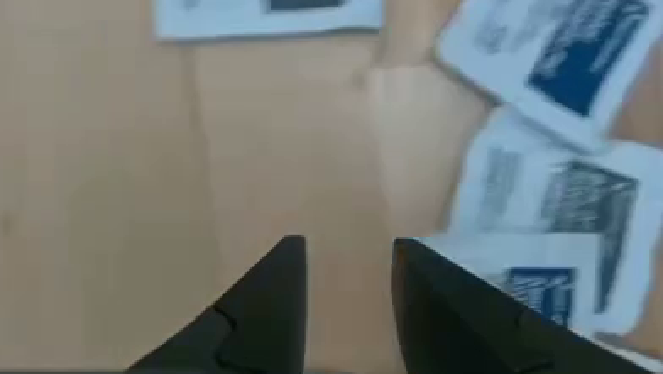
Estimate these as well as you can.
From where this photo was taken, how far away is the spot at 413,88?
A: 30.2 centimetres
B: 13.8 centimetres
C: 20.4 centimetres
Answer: B
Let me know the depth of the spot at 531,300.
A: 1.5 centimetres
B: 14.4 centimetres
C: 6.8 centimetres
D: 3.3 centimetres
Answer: B
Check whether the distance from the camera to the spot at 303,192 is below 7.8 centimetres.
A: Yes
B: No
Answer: B
